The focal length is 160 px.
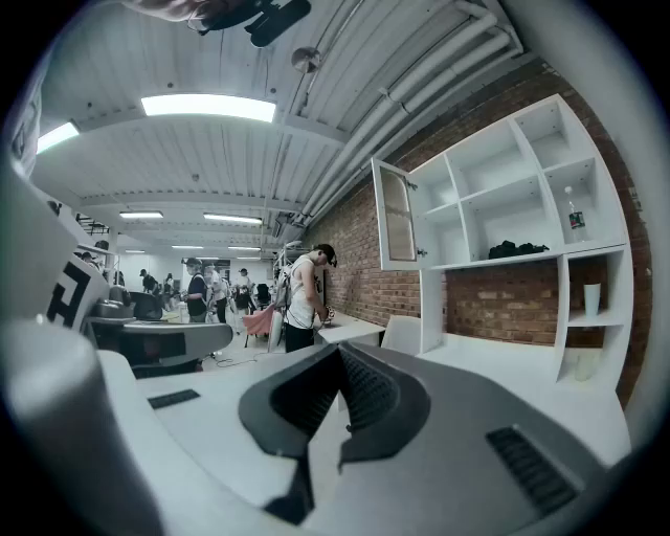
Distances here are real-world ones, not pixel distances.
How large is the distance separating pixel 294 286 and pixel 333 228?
1498 mm

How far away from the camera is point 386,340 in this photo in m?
1.316

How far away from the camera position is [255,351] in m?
2.498

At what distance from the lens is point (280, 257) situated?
11.265 feet

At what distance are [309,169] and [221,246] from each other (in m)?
3.346

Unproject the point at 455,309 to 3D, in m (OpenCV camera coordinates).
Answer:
(0.813, 0.292, 0.915)

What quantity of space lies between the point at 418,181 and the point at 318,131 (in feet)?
3.943

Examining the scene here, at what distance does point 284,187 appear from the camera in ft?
8.587

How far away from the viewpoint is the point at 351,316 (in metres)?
2.058

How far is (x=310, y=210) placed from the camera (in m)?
2.804

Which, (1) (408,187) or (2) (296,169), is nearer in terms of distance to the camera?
(1) (408,187)

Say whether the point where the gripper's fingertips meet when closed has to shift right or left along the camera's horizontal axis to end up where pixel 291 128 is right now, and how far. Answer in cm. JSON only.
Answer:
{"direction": "left", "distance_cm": 45.1}

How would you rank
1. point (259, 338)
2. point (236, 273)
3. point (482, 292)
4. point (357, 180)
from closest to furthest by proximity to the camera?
point (482, 292) < point (357, 180) < point (259, 338) < point (236, 273)

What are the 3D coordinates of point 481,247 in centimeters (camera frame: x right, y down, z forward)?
(83.3, -11.1, 72.5)

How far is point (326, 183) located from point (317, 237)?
4.644 ft

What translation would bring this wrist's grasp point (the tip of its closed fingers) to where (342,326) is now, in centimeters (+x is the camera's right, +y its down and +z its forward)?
(6.8, 58.7, 153.2)

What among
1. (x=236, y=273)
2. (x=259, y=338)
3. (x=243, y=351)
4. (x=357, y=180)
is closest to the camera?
(x=357, y=180)

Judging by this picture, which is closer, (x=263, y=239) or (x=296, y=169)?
(x=296, y=169)

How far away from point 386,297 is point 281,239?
3536 mm

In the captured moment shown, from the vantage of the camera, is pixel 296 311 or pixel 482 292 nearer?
pixel 482 292

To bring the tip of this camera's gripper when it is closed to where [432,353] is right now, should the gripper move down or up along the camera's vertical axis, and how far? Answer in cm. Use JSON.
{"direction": "down", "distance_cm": 47.9}

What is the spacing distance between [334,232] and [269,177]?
56.17 inches

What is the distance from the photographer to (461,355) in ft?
2.356

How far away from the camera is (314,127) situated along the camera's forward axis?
1343 millimetres

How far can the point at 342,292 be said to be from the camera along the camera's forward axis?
227.9 cm

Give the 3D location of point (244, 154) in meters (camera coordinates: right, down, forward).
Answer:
(-1.247, -1.513, 1.678)

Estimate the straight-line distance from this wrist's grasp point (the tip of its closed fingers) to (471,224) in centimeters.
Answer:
97.1
